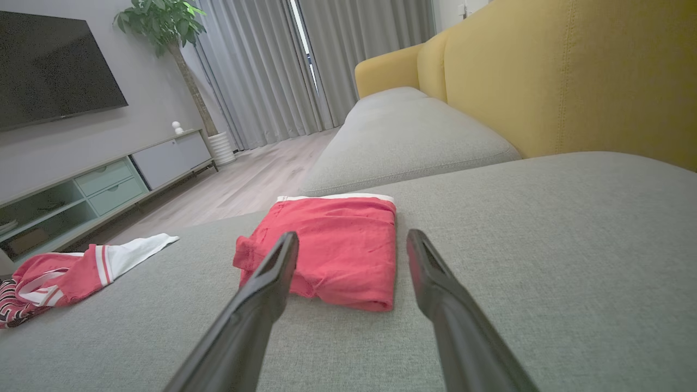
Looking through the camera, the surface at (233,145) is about 3.99 m away.
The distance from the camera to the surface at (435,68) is 1.58 m.
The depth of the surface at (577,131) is 0.50 m.
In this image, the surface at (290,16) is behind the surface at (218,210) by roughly 1.35 m.
